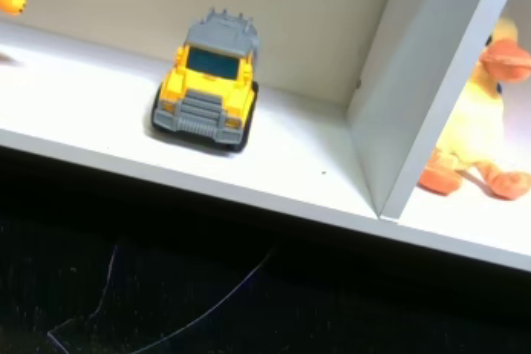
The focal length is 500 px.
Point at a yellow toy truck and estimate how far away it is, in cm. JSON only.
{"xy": [207, 92], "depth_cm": 29.4}
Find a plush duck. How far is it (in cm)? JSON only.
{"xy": [472, 137], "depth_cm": 34.5}
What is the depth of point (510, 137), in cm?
41.3
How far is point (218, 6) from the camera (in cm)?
42.7
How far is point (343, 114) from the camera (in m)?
0.452
